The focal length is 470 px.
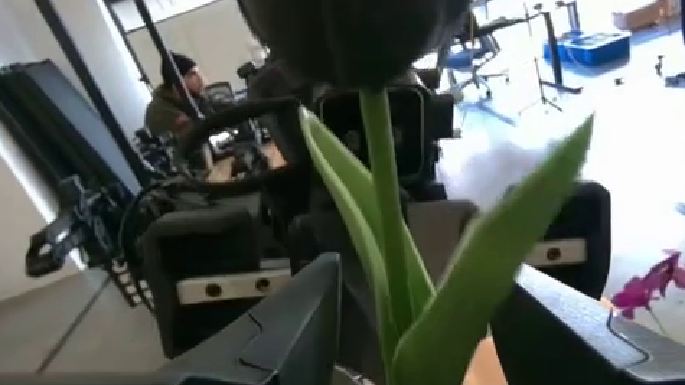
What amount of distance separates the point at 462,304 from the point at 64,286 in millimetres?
4783

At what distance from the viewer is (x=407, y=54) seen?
0.210ft

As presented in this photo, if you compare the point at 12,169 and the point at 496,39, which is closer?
the point at 12,169

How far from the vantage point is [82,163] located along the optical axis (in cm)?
385.3

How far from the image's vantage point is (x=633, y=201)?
88.46 inches

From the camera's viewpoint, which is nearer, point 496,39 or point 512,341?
point 512,341

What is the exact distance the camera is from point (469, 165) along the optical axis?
3.378 meters

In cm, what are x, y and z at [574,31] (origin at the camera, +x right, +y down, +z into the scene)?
(228.1, -158.6, 440.6)

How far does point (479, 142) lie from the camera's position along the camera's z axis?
146.13 inches

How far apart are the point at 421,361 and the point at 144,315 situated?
3323 mm

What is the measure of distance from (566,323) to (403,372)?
0.033m

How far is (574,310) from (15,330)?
4.455m

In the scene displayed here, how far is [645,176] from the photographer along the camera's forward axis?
2.402 metres

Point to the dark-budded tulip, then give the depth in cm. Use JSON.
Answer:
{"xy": [352, 0], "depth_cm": 5.9}

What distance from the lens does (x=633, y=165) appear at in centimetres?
255.1

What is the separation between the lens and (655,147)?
2616 millimetres

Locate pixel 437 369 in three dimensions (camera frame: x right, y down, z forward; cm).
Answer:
(1.8, 3.3, 8.5)

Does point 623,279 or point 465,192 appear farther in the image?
point 465,192
